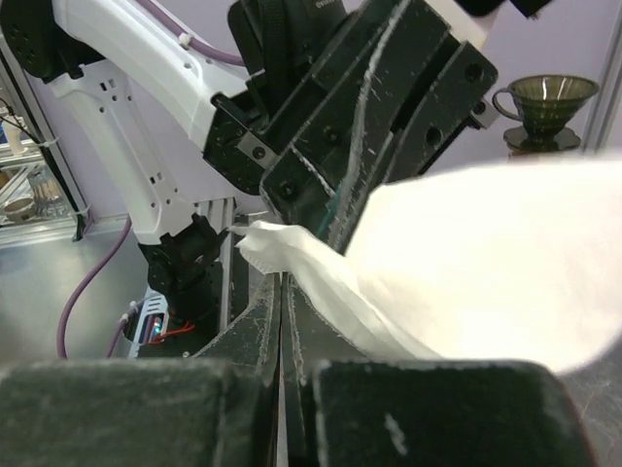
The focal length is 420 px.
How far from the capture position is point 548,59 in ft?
2.476

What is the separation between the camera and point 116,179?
1.472 feet

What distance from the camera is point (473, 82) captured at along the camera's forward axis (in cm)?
17.1

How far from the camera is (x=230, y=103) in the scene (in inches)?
11.63

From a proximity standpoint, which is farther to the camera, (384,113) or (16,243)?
(16,243)

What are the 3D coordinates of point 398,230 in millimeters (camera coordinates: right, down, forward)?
(23, -1, 112)

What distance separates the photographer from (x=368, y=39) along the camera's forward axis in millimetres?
176

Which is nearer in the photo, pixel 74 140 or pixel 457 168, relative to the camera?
pixel 74 140

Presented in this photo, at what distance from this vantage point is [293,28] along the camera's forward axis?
23.6 centimetres

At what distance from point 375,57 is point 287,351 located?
0.122 m

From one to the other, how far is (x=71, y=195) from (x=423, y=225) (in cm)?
81.5

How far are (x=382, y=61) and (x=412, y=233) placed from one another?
8.2cm

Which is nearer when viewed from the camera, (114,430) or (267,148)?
(114,430)

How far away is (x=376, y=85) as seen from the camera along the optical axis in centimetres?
15.7

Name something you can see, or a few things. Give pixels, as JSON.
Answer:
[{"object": "filter", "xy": [508, 253]}]

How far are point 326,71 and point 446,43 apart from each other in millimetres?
49

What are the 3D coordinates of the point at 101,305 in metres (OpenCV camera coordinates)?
(-0.317, 0.108, 0.614)

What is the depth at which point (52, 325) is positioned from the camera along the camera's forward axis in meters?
0.590
